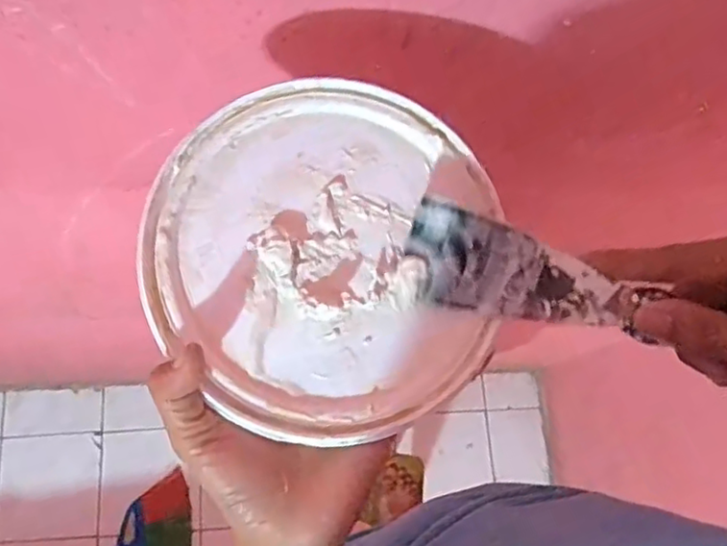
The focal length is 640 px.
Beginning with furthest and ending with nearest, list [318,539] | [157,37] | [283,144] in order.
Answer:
[157,37]
[283,144]
[318,539]

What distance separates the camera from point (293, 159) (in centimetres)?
32.4

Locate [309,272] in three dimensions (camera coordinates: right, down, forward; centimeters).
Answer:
(-2.7, 0.0, 31.2)

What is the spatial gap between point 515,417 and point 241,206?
198.9 centimetres

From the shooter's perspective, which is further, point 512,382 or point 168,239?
point 512,382

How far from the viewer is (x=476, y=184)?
1.077 ft

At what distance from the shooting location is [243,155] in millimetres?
319

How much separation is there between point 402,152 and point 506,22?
0.439 ft

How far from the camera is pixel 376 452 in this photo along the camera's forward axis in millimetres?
299

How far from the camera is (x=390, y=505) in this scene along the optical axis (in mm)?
1328

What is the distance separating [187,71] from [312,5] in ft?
0.376

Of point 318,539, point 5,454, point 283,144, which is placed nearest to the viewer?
point 318,539

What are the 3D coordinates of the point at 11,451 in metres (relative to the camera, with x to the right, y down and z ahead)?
(-1.140, 0.577, 2.019)

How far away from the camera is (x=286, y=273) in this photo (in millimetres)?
306

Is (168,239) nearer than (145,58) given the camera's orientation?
Yes

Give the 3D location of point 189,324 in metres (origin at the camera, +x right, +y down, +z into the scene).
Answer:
(-0.083, 0.024, 0.299)

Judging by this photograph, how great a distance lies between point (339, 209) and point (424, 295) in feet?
0.198

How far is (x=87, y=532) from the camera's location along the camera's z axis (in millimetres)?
2031

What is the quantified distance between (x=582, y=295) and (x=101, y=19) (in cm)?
31.8

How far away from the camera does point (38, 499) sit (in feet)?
6.717

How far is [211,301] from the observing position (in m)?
0.306

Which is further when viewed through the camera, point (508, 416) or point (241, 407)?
point (508, 416)

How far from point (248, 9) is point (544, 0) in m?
0.176
